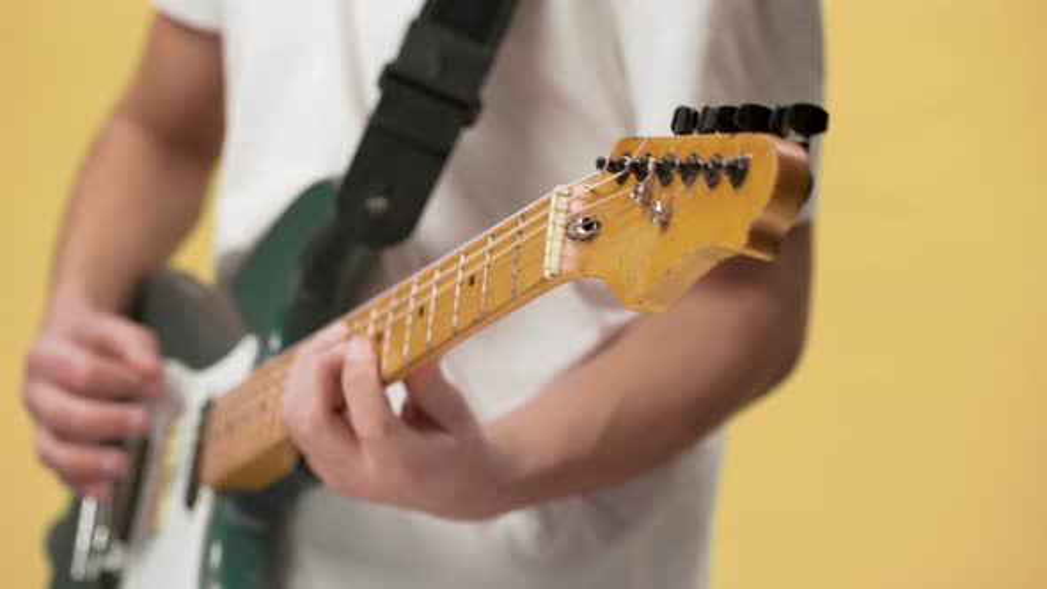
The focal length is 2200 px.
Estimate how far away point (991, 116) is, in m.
1.80
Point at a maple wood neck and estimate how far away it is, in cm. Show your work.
Position in the image: (547, 251)
Endpoints: (201, 442), (802, 149)
Size in pixels = √((802 − 201)² + (442 − 149)²) = 669 px
Physical size ≈ 44.0 cm
Depth = focal length × physical size ÷ size in pixels = 2200 × 44.0 ÷ 669 = 144.7 cm
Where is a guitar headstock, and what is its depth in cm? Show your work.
Position in the image: (682, 210)
Endpoints: (563, 254), (808, 165)
Size in pixels = √((808 − 563)² + (254 − 165)²) = 261 px
Physical size ≈ 16.4 cm
Depth = focal length × physical size ÷ size in pixels = 2200 × 16.4 ÷ 261 = 138.2 cm
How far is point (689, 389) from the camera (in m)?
1.82
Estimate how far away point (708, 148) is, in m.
1.35
